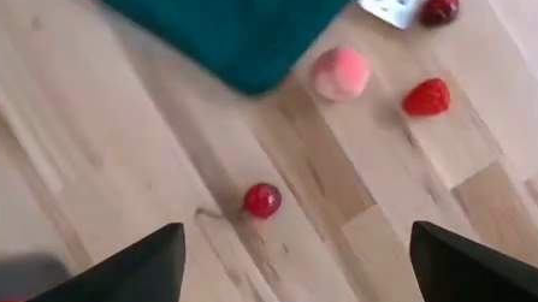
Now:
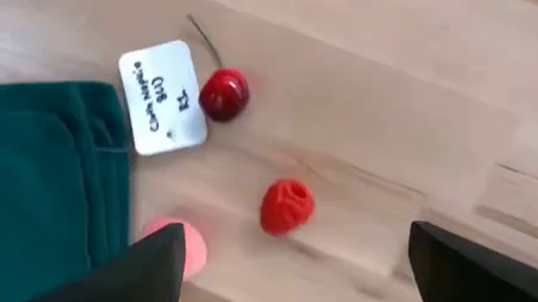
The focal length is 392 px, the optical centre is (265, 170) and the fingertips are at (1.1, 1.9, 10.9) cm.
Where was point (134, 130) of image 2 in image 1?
out of view
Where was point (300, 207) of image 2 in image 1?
[438, 104]
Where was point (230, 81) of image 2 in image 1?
[452, 4]
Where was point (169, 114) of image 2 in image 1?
out of view
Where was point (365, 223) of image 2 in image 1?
[457, 146]
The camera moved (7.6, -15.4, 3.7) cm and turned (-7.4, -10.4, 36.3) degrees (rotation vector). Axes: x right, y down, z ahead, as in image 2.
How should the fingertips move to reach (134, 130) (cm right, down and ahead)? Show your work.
Match in image 1: out of view, so can't triangulate
Depth by eye ≈ 18.7 cm
Right of the camera = (x - centre x) * depth / focal length = (134 - 265) * 18.7 / 392 = -6.2 cm
Down from the camera = (y - centre y) * depth / focal length = (130 - 170) * 18.7 / 392 = -1.9 cm
Offset = (right, down, depth) - fingertips = (-6.2, -1.9, 18.7) - (1.1, 1.9, 10.9) = (-7.3, -3.8, 7.8) cm
Between the fingers? no
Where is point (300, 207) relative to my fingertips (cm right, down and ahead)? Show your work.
Match in image 1: (438, 104)
Lens distortion: small
Corrected for the turn = (438, 104) rotated by (7.4, 10.4, -36.3) degrees = (434, -83)
Disparity in y = -83 - 207 = -290 px
Pixels from centre = -83 - 170 = -253 px
Depth = (focal length * move down - pixels from centre * move ahead) / disparity = (392 * (-15.4) - (-253) * 3.7) / (-290) = (-6036.8 - (-936.1)) / (-290) = -5100.7 / (-290) = 17.6 cm
Right of the camera = (x - centre x) * depth / focal length = (300 - 265) * 17.6 / 392 = 1.6 cm
Down from the camera = (y - centre y) * depth / focal length = (207 - 170) * 17.6 / 392 = 1.7 cm
Offset = (right, down, depth) - fingertips = (1.6, 1.7, 17.6) - (1.1, 1.9, 10.9) = (0.5, -0.2, 6.7) cm
Between the fingers? no
